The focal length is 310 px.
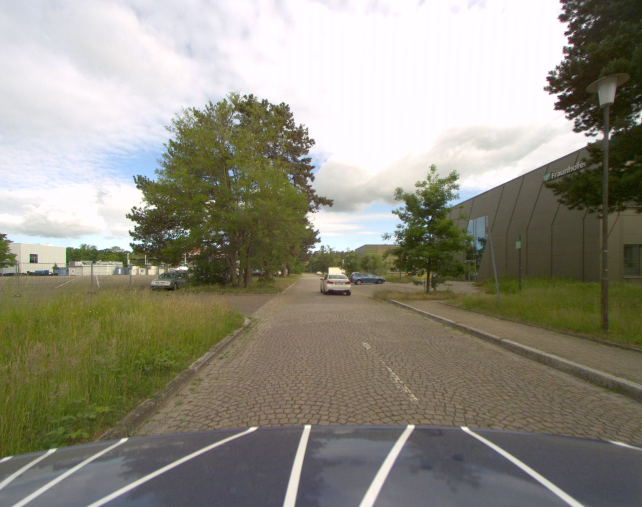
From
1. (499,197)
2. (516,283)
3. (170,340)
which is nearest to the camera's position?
(170,340)

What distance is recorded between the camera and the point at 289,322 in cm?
997

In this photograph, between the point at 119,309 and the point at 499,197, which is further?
the point at 499,197

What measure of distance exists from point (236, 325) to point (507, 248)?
30.3 meters

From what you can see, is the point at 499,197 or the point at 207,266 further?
the point at 499,197

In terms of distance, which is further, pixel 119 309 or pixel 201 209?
pixel 201 209

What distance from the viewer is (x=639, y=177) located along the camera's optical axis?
9274 millimetres

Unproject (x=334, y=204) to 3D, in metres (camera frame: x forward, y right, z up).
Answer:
(35.03, 1.39, 5.44)

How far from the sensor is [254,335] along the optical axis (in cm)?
832

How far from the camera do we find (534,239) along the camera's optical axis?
26907mm

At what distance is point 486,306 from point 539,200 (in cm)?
2050

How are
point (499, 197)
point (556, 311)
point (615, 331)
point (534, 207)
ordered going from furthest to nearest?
point (499, 197) → point (534, 207) → point (556, 311) → point (615, 331)

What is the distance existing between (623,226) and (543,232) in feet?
17.5

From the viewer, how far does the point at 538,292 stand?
16.7 metres

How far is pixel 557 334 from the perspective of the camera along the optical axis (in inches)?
293

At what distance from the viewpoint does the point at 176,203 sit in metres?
21.2

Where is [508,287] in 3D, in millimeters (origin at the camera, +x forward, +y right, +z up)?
(19704, 11712, -2164)

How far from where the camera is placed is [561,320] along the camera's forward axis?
27.5 ft

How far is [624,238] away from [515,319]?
18.6 metres

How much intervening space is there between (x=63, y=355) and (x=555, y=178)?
101 feet

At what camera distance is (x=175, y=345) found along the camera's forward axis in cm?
526

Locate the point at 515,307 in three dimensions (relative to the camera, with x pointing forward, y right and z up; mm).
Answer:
(10246, 6351, -1787)

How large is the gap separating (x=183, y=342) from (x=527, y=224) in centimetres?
3057
